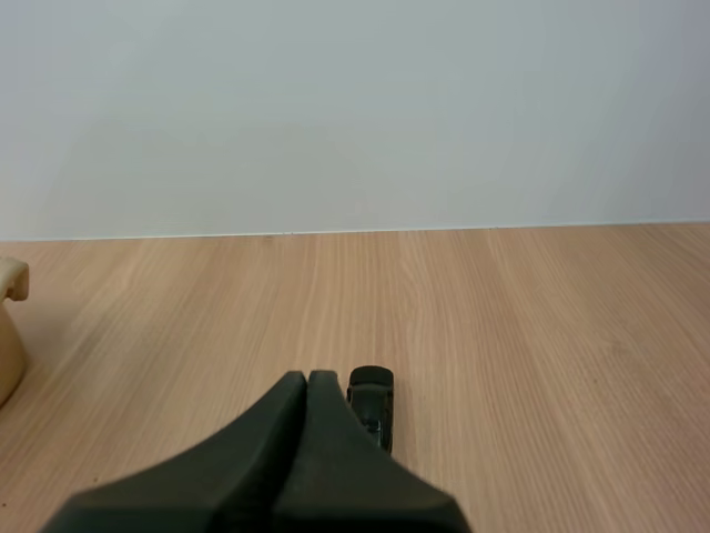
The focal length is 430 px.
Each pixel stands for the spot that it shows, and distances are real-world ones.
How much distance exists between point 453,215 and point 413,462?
259 millimetres

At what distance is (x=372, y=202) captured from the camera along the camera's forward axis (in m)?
0.420

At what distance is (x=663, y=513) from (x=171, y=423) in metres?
0.268

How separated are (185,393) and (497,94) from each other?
0.333 metres

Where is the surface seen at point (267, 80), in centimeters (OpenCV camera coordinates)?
(-7.5, -15.8, 35.6)

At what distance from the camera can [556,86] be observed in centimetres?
35.4

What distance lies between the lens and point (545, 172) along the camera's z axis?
39.8 centimetres

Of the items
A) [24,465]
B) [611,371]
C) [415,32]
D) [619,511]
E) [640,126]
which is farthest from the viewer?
[640,126]

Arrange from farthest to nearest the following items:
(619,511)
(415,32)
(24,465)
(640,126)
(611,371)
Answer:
(640,126), (415,32), (611,371), (24,465), (619,511)

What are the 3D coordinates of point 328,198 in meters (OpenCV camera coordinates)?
(-0.028, -0.070, 0.418)

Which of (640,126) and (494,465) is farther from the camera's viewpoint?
(640,126)

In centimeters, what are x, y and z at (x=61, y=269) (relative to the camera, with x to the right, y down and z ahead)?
(-28.5, -0.2, 40.9)

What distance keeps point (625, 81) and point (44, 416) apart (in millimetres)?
493

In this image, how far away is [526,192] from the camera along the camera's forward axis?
1.345 feet

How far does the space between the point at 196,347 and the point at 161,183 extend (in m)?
0.186

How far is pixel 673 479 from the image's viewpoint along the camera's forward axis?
0.714 feet

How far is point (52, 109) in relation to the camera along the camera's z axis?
37.4 cm

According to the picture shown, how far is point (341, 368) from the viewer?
29.1 cm

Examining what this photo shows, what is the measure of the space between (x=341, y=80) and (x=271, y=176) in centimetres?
10.9

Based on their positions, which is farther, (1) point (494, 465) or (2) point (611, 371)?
(2) point (611, 371)

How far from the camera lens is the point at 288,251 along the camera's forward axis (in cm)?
41.6

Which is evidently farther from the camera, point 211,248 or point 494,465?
point 211,248

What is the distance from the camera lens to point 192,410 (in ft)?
0.880
